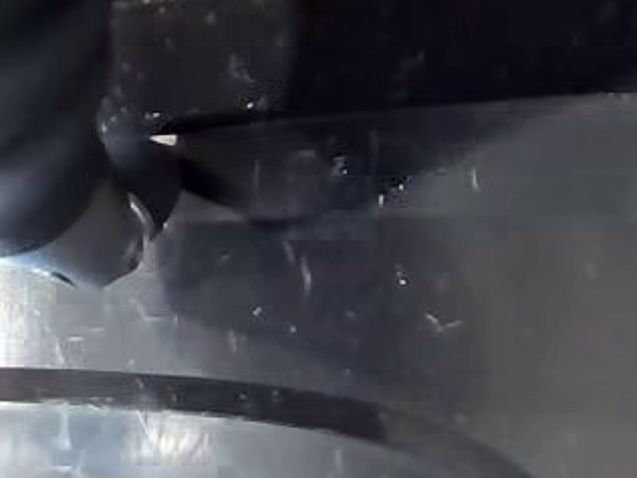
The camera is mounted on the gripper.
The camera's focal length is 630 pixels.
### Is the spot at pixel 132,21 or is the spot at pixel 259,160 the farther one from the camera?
spot at pixel 259,160

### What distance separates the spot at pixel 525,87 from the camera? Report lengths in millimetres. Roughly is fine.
116

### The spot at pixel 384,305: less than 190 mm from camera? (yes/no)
yes

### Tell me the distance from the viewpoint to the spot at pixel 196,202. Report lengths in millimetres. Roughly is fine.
126

